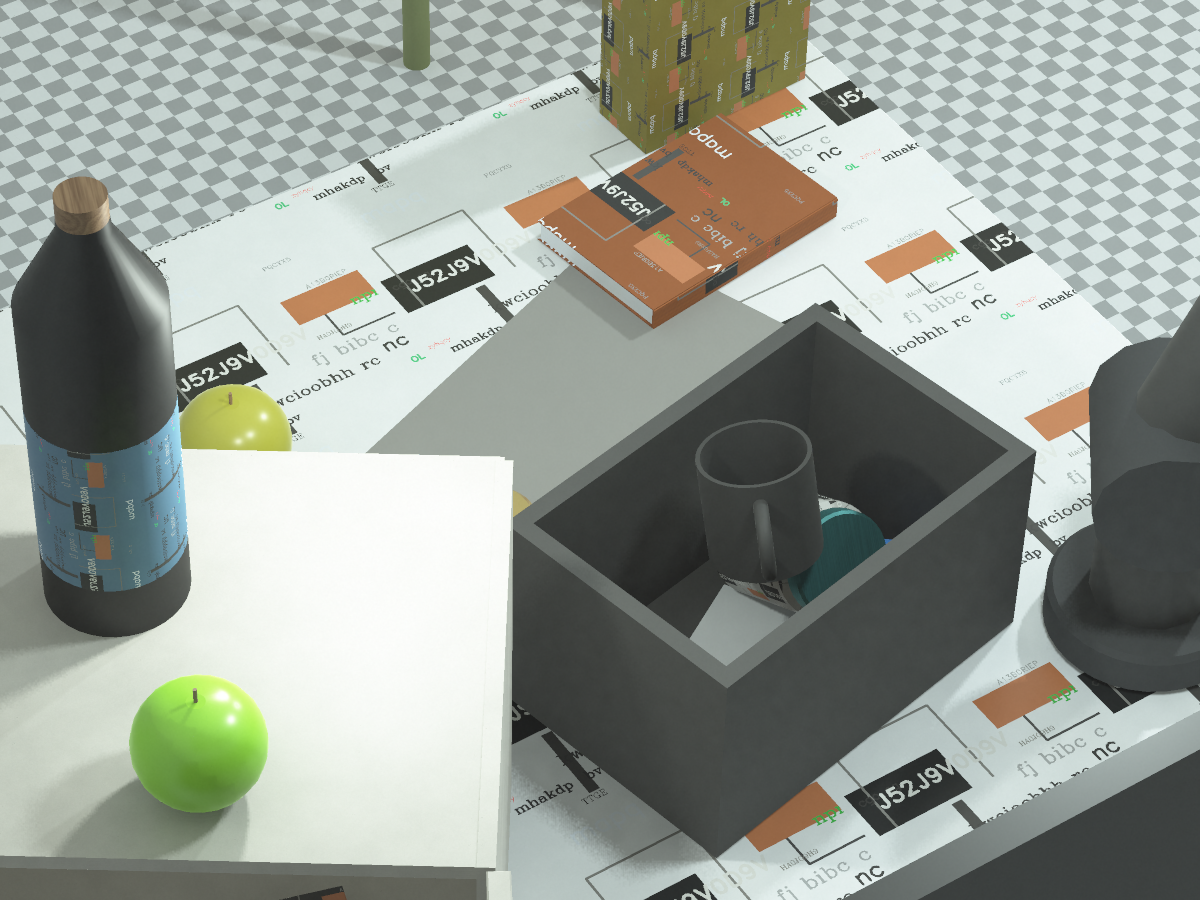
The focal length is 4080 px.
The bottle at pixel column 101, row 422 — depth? 2.28 m from the camera.
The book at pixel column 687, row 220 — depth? 3.10 m from the camera.
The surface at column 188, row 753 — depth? 2.27 m from the camera.
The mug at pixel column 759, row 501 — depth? 2.65 m from the camera.
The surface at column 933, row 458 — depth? 2.79 m from the camera.
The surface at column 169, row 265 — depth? 3.08 m from the camera.
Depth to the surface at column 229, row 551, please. I'd estimate 2.46 m.
